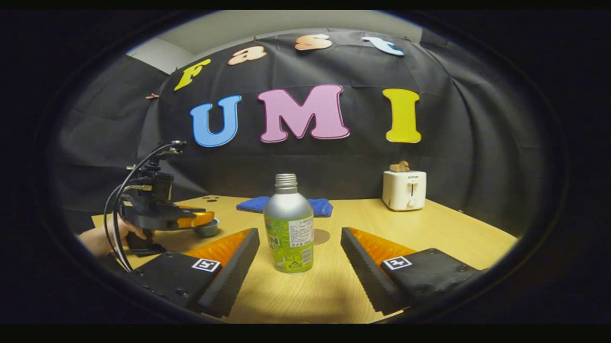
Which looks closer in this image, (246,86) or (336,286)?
(336,286)

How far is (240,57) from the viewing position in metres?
0.627

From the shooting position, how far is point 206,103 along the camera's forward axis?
680mm

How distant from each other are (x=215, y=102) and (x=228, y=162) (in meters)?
0.366

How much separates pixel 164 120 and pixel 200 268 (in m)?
1.198

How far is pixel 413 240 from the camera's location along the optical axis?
272mm

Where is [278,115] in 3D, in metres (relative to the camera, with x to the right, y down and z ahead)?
(-0.114, -0.269, 0.648)

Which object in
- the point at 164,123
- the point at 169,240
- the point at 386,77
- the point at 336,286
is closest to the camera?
the point at 336,286

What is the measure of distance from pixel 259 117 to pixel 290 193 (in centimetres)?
58.9

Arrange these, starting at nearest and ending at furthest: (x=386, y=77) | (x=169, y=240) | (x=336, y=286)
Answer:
1. (x=336, y=286)
2. (x=169, y=240)
3. (x=386, y=77)

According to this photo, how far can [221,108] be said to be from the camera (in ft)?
2.208

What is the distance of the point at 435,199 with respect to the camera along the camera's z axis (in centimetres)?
58.3

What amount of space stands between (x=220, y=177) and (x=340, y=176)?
59.2 cm

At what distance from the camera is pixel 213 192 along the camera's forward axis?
789mm

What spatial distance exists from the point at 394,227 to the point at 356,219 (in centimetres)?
13.1

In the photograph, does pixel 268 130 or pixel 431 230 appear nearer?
pixel 431 230

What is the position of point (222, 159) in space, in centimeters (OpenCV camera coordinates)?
(-41.0, -6.7, 73.0)

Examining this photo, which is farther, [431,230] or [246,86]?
[246,86]

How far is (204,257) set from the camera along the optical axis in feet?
0.267

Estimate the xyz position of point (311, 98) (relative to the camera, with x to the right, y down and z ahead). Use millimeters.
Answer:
(27, -344, 613)

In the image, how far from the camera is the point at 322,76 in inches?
23.41

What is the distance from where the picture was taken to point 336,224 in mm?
446

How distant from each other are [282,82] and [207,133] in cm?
46.3
